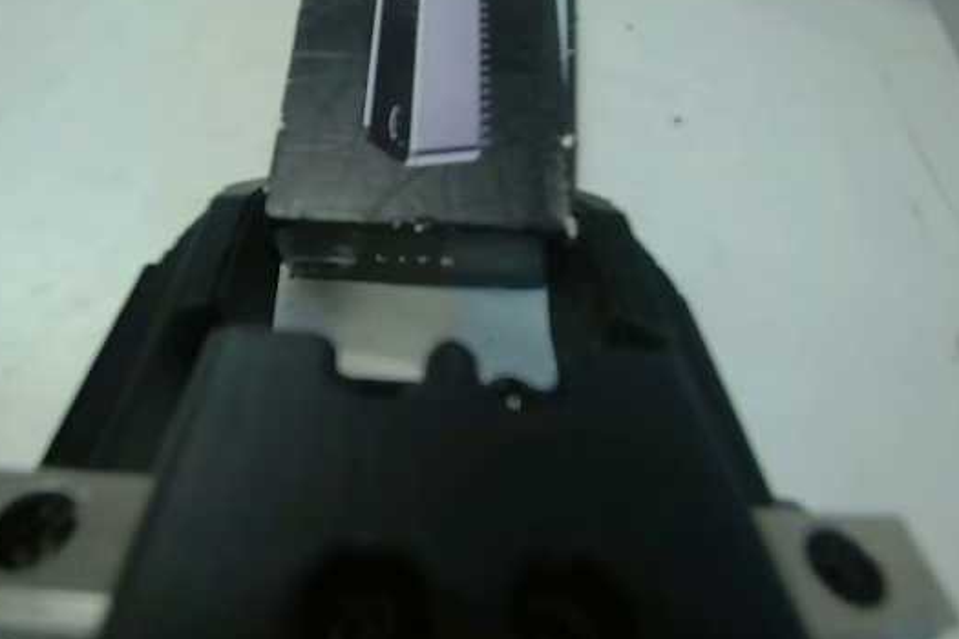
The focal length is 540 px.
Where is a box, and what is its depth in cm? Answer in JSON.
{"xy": [426, 146], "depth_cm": 9.9}
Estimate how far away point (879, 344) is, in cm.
15.0
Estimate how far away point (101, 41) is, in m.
0.152
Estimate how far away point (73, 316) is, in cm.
11.6
